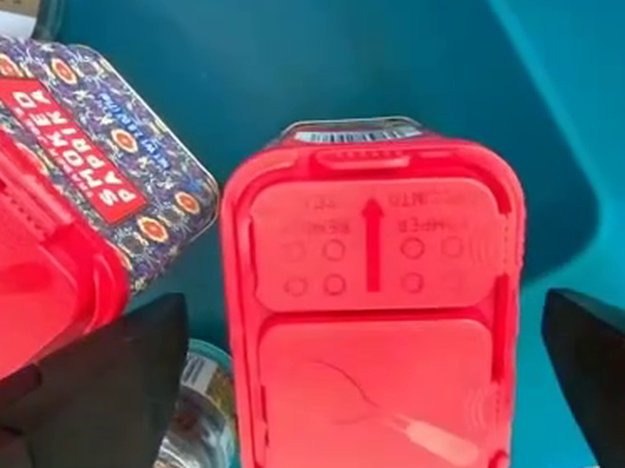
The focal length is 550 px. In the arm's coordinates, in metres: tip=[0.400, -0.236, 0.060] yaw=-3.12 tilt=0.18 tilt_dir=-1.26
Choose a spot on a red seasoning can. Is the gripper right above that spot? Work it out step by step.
Red seasoning can: at (373, 350)
Where the gripper would land: (379, 323)
Error right in the picture ≈ -0.002 m
Error up in the picture ≈ 0.002 m
Picture right, in the arm's axes = (cos(yaw), sin(yaw)) = (cos(-3.12), sin(-3.12)) = (-1.000, -0.022)
Picture up, in the arm's axes = (-sin(yaw), cos(yaw)) = (0.022, -1.000)
Move = error right × picture right + error up × picture up = -0.002 × (-1.000, -0.022) + 0.002 × (0.022, -1.000) = (0.002, -0.002) m
Target = tip + move = (0.400, -0.236) + (0.002, -0.002) = (0.402, -0.238) m
Distance to move = √(0.002² + (-0.002)²) = 0.003 m
Lined up (within 0.02 m)? 0.003 < 0.02, so yes
